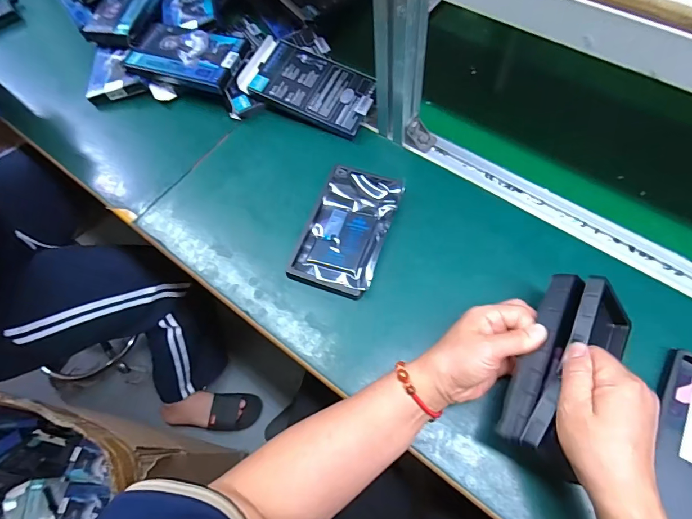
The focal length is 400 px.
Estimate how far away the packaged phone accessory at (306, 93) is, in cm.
56.0
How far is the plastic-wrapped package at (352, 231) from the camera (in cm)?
48.4
